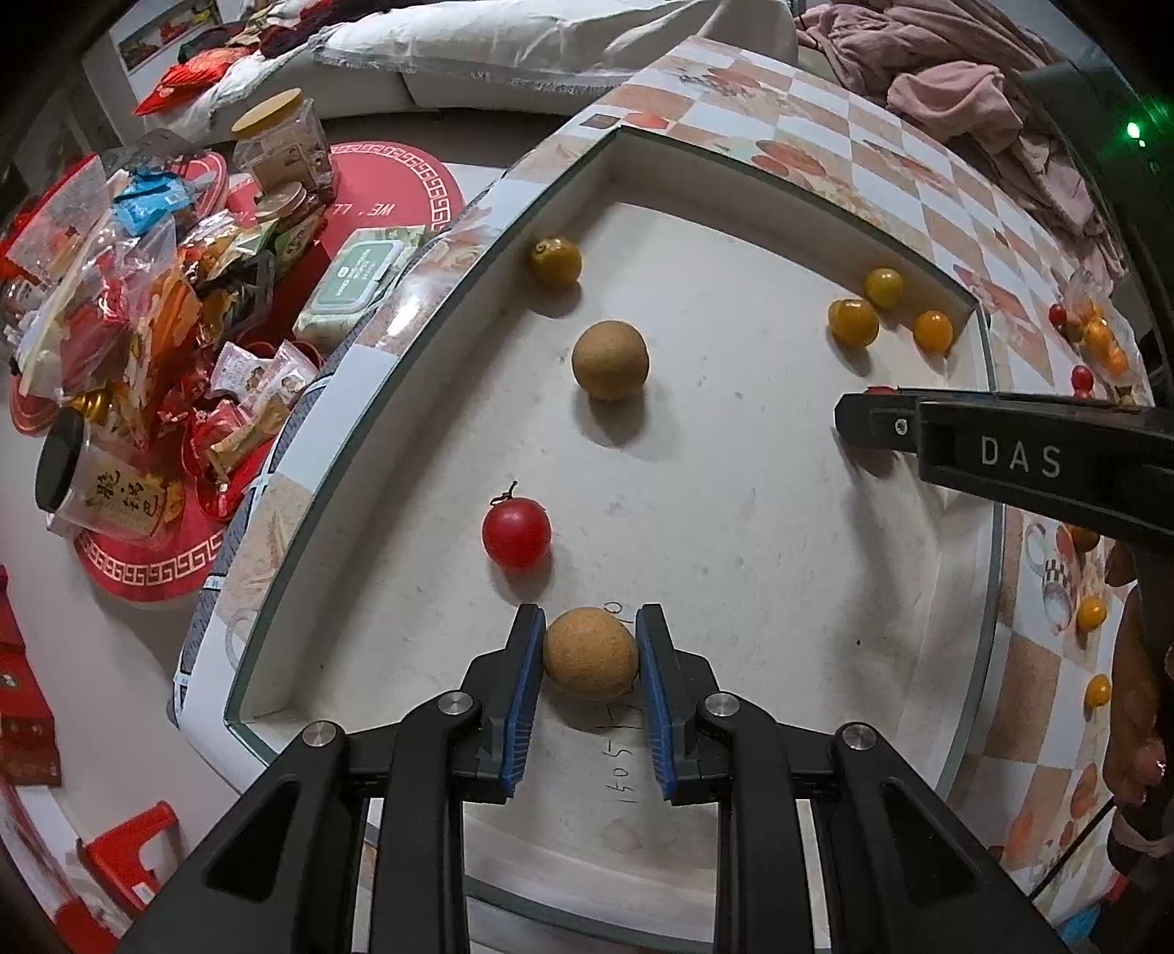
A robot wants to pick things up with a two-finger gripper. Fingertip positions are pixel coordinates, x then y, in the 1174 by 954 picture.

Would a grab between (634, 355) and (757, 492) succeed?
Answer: No

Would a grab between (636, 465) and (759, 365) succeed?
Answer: No

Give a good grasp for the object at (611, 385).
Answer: [[544, 368], [673, 388]]

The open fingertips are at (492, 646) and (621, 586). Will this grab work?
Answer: No

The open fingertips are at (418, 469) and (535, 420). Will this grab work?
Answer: No

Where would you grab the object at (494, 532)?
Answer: [[458, 570], [583, 511]]

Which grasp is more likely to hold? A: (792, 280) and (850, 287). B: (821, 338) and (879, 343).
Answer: B

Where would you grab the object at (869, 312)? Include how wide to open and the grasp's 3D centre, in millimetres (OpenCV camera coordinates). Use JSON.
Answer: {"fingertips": [[785, 307], [900, 356]], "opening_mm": 62, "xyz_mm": [113, -75, 168]}

